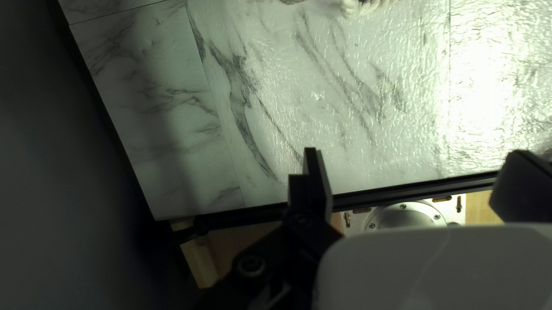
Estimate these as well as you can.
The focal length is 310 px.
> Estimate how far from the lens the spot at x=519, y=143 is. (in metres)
0.418 m
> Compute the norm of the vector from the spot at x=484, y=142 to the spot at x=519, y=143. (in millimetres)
46 mm
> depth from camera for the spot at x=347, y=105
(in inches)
16.3 in
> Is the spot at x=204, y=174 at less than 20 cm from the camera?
No
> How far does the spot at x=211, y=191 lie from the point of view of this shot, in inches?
19.1 in
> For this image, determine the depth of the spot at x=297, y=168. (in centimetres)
45.8 cm
